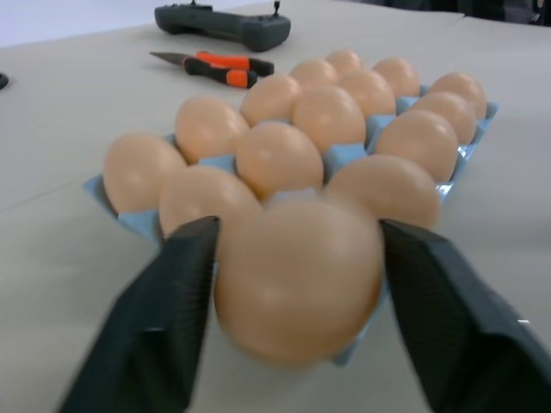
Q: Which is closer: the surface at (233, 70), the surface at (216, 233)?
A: the surface at (216, 233)
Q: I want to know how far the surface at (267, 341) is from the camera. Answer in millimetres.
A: approx. 77 mm
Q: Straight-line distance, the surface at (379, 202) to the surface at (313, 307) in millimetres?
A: approx. 73 mm
